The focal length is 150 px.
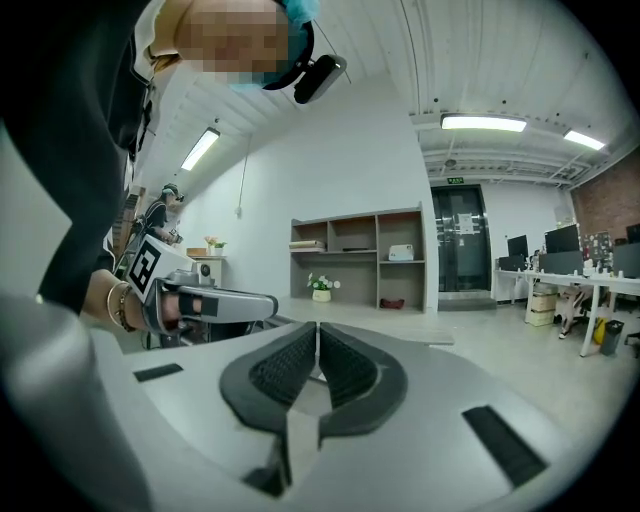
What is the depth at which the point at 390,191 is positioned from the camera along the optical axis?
3.067 ft

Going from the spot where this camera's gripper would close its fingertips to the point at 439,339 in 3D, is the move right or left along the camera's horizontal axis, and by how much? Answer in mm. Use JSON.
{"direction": "right", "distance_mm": 437}

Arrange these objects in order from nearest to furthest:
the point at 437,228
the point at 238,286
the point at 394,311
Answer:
the point at 394,311, the point at 238,286, the point at 437,228

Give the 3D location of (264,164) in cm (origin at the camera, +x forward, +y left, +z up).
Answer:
(161.1, 64.8, 102.1)

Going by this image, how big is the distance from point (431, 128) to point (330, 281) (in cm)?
229.2

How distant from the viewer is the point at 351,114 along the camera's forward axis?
3.598 feet

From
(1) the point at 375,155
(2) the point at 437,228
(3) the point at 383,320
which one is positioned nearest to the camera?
(3) the point at 383,320

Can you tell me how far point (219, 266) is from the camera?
1492 mm

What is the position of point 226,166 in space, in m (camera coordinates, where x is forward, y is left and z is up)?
(2.142, 1.566, 1.416)

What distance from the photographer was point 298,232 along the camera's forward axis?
1210mm

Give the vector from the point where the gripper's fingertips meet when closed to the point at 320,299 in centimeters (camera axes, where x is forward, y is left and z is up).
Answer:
(92.2, -1.9, -29.5)

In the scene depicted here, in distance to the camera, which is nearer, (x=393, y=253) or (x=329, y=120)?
(x=393, y=253)

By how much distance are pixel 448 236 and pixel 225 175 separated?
447.1 centimetres

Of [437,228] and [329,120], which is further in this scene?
[437,228]

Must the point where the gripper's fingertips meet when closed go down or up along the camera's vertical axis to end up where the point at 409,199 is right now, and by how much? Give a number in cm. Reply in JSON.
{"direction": "up", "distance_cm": 38.1}

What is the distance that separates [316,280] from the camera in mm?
1046

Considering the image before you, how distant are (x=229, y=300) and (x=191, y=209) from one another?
13.832 ft

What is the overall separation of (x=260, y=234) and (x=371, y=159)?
126.0cm

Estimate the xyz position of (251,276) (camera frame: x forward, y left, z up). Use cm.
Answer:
(158.2, 74.6, -29.6)

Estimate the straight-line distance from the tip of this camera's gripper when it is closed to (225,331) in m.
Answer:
0.13

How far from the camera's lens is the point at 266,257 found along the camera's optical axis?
57.94 inches

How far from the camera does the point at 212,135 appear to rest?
1.39 metres

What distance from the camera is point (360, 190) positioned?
3.411ft

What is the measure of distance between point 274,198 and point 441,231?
337.5 centimetres

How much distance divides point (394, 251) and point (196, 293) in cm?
88.7

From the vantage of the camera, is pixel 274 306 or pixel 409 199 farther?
pixel 409 199

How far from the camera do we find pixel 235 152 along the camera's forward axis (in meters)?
2.05
